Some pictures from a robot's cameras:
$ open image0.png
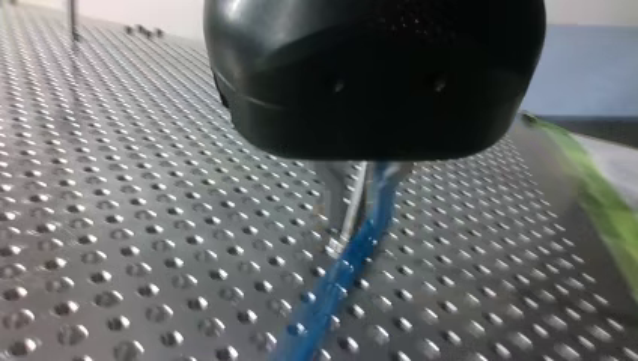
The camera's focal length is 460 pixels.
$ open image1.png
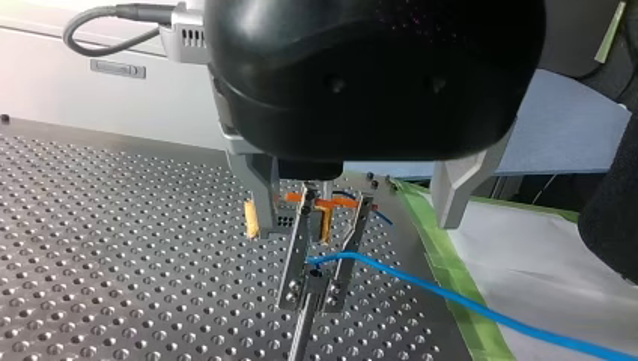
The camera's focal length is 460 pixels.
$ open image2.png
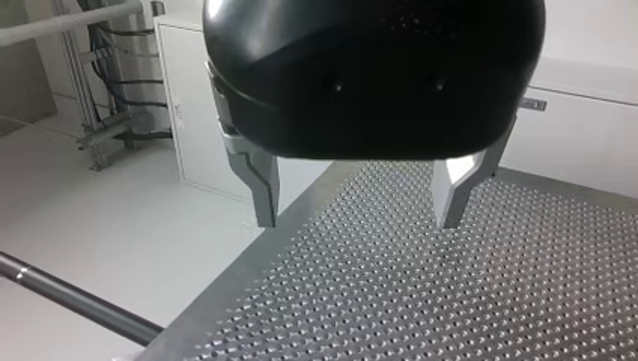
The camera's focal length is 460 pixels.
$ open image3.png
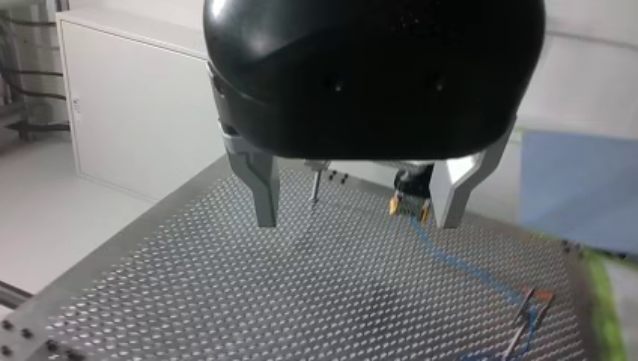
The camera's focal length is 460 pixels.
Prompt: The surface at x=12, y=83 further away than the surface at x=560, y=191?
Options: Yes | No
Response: Yes

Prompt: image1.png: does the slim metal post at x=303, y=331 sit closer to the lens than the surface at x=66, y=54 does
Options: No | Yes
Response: Yes

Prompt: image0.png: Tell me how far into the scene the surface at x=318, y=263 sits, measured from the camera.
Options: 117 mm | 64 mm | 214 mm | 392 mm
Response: 214 mm

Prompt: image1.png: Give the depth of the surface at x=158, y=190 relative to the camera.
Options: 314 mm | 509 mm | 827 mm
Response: 509 mm

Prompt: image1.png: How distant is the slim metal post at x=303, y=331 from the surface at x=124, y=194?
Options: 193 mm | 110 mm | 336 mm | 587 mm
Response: 336 mm

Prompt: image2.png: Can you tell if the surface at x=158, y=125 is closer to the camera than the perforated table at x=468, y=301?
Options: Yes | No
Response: No

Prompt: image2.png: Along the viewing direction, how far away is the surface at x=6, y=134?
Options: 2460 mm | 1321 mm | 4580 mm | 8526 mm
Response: 2460 mm

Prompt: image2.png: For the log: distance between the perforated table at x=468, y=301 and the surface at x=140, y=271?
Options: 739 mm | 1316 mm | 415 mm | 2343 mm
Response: 1316 mm

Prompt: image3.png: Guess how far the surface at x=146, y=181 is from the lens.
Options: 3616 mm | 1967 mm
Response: 1967 mm

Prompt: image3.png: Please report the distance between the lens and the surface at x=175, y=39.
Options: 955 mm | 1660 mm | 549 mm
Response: 1660 mm

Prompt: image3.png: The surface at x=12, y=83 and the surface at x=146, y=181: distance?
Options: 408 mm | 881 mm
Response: 881 mm

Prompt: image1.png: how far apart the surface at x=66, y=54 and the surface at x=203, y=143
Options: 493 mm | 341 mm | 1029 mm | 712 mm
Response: 341 mm

